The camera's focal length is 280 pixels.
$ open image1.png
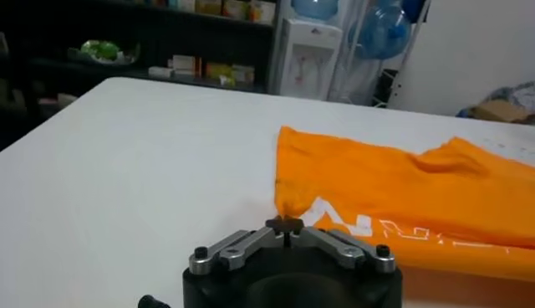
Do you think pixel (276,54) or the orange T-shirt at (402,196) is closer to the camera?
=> orange T-shirt at (402,196)
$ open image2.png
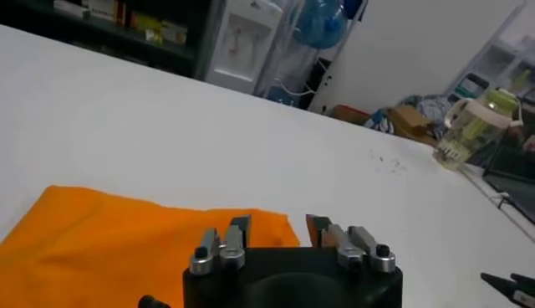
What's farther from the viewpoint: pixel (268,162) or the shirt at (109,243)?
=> pixel (268,162)
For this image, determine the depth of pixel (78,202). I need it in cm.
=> 25.7
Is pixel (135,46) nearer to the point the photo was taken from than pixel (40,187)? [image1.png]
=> No.
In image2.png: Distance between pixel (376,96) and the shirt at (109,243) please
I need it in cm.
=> 244.0
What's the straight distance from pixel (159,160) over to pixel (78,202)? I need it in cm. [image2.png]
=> 13.4
